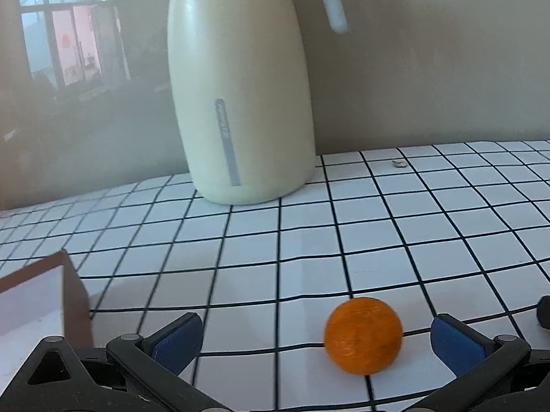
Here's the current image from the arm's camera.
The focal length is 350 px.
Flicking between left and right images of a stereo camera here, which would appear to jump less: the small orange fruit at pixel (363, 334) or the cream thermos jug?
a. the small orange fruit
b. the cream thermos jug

b. the cream thermos jug

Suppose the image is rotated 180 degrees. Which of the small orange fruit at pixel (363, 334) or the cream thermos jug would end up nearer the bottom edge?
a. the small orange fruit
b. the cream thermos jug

b. the cream thermos jug

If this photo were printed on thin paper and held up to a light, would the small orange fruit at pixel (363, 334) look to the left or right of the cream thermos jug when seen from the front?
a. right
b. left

a. right

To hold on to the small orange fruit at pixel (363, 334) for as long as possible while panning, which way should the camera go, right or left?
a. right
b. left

a. right

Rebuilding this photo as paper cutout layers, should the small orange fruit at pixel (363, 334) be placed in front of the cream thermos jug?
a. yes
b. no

a. yes

